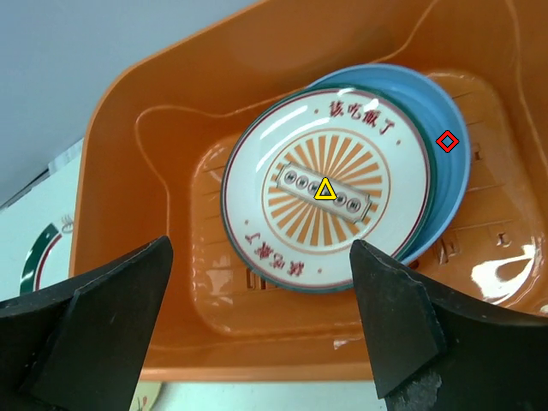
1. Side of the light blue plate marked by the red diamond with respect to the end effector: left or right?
right
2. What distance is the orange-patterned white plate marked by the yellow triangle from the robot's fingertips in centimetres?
18.1
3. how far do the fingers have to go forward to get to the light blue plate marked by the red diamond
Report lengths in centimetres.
12.7
